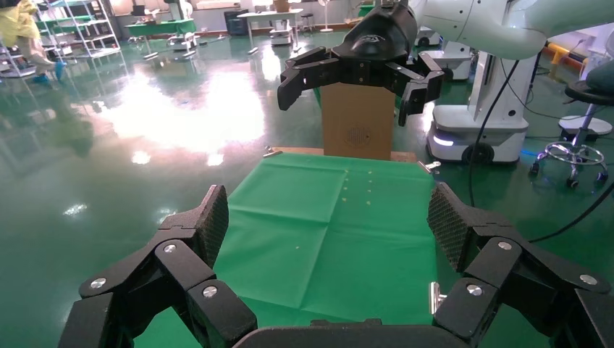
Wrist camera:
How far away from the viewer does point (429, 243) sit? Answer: 82 centimetres.
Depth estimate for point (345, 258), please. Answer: 79 centimetres.
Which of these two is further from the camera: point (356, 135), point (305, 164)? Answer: Point (356, 135).
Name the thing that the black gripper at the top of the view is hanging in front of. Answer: A brown cardboard-like panel or box
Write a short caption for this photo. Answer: Robot grippers over a green-covered table
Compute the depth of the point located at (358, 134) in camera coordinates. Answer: 207 centimetres.
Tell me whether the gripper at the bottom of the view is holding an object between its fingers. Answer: No, there is nothing held between its fingers.
